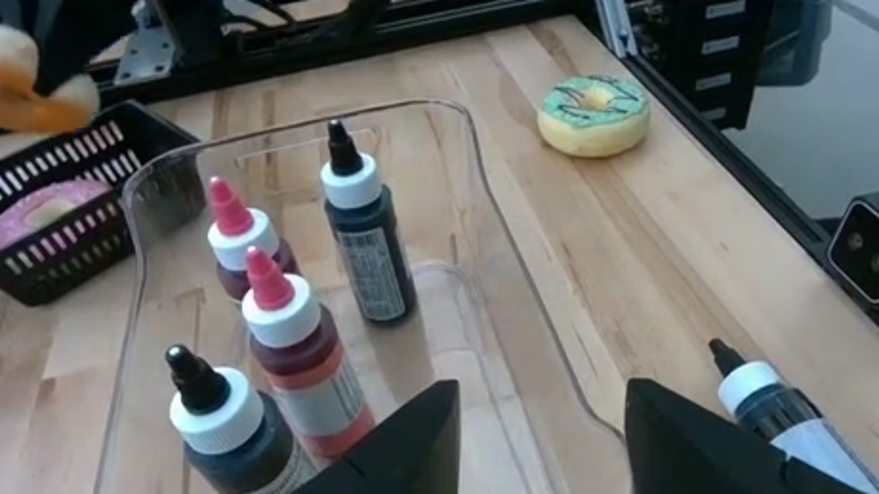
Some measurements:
Moving from the doughnut @ x=593, y=117 to the white cap @ x=216, y=432, does the horizontal pixel coordinate increase?
1. no
2. yes
1. no
If this shot were displayed mirrored, like a selfie preview, is the bottle @ x=361, y=212 on the left or right of the white cap @ x=216, y=432?
1. left
2. right
1. left
Which image half, left or right, should the arm drop a lid in so it is on the other side from the doughnut @ x=593, y=117?
1. right
2. left
2. left
To approach the bottle @ x=361, y=212 from its side facing toward the gripper, should you come in from the left or right, in the camera's view?
1. right
2. left
1. right
Which fits the blank to make this false, closer to or farther from: 'the white cap @ x=216, y=432 is ___ the camera than the doughnut @ x=593, y=117'?
1. closer to
2. farther from
2. farther from
